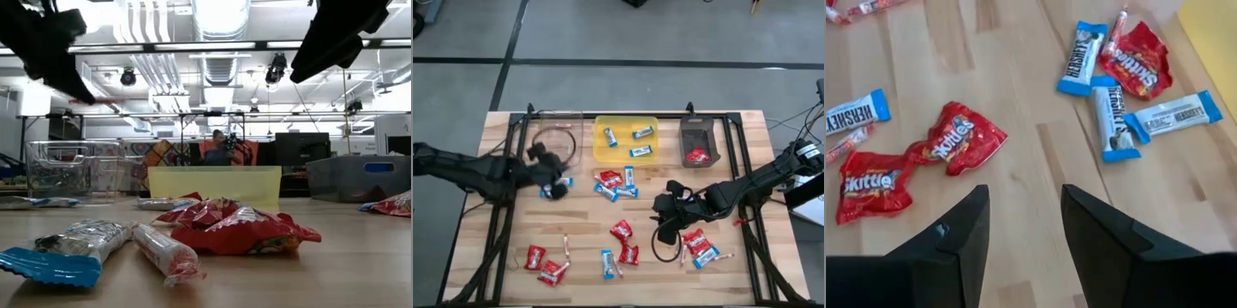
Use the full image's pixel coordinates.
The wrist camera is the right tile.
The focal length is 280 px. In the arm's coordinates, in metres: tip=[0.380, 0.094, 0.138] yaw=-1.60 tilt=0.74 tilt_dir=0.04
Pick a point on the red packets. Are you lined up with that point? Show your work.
Red packets: at (958, 135)
Spot straight below the gripper: (1028, 234)
Error right in the picture ≈ -0.063 m
Error up in the picture ≈ 0.088 m
Picture right, in the arm's axes = (cos(yaw), sin(yaw)) = (cos(-1.60), sin(-1.60)) = (-0.029, -1.000)
Picture up, in the arm's axes = (-sin(yaw), cos(yaw)) = (1.000, -0.029)
Move = error right * picture right + error up * picture up = -0.063 * (-0.029, -1.000) + 0.088 * (1.000, -0.029) = (0.090, 0.060) m
Target = tip + move = (0.380, 0.094) + (0.090, 0.060) = (0.470, 0.154) m
Distance to move = sqrt(0.090^2 + 0.060^2) = 0.108 m
Lined up (within 0.02 m)? 0.108 >= 0.02, so no
